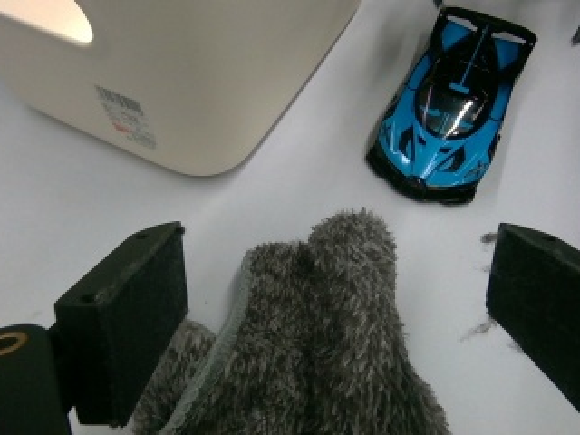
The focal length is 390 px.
Operator: How far back is pixel (37, 84) relative to pixel (196, 397), as seen by the camera?
Robot: 3.8 inches.
Operator: How far back is pixel (35, 222) relative to the sock near (318, 345), as seen by the camera?
Robot: 2.6 inches.
Operator: How far back is pixel (19, 252) relative to pixel (62, 49), as seen by the camera?
Robot: 1.4 inches.
Operator: From this vantage point, how far off is pixel (410, 318)?
Robot: 7.7 inches.
Operator: what's the real distance the sock near (318, 345) to pixel (410, 318)
Robot: 2.5 inches.
Operator: Give me the depth of pixel (24, 209).
Robot: 8.8 inches.
Operator: How far would I have to move to get from pixel (35, 222) to pixel (37, 84) in a straight line?
Robot: 3.0 inches.
Operator: Kindly provide the distance between pixel (62, 49) and pixel (196, 397).
Robot: 6.2 inches.
